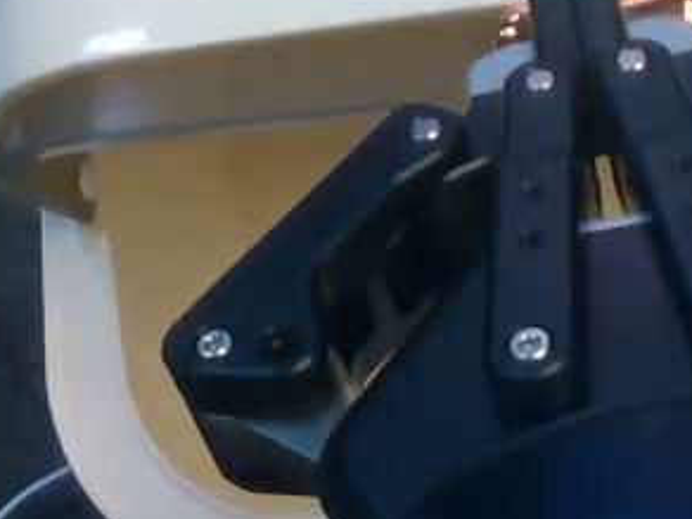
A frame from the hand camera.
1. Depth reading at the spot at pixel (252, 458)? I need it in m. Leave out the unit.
0.171
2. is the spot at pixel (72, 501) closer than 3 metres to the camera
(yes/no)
Yes
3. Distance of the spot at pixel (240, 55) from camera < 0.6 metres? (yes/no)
Yes
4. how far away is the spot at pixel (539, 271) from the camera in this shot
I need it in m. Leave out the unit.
0.151
